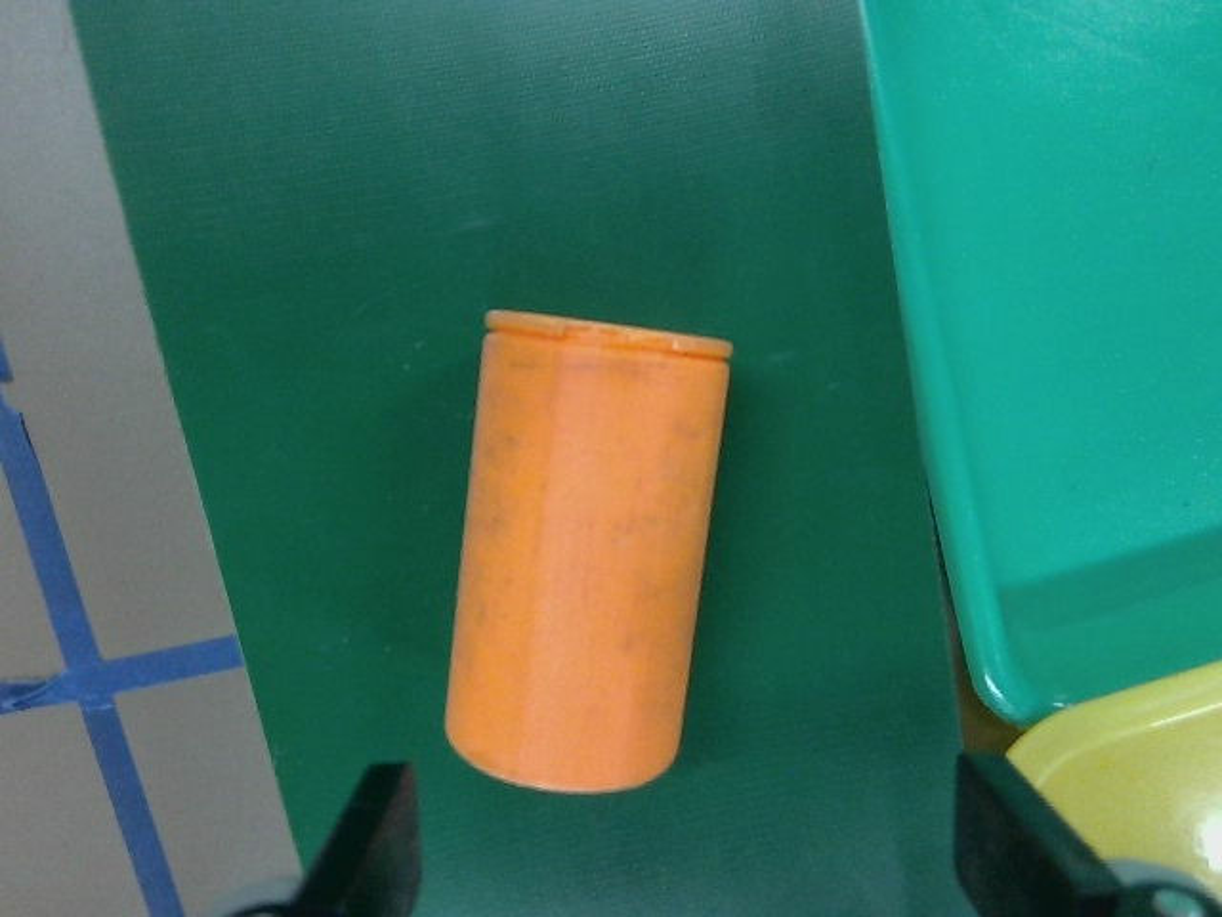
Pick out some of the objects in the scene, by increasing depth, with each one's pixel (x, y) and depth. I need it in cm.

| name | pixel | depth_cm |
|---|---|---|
| orange cylinder | [596, 446] | 14.6 |
| dark green mat | [325, 203] | 17.1 |
| green plastic tray | [1053, 170] | 24.9 |
| yellow plastic bowl | [1137, 772] | 27.9 |

